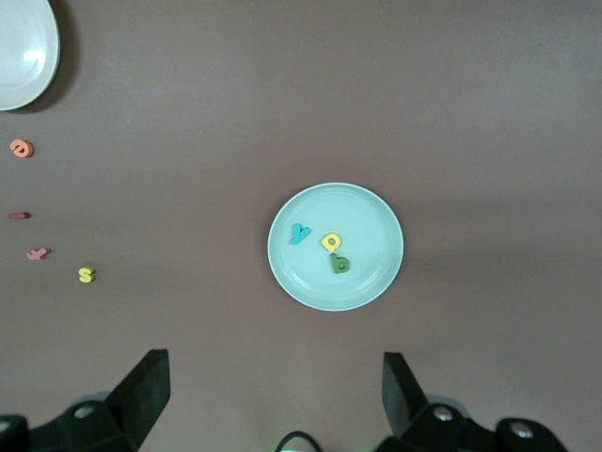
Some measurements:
The blue plate measures 19.9 centimeters across.
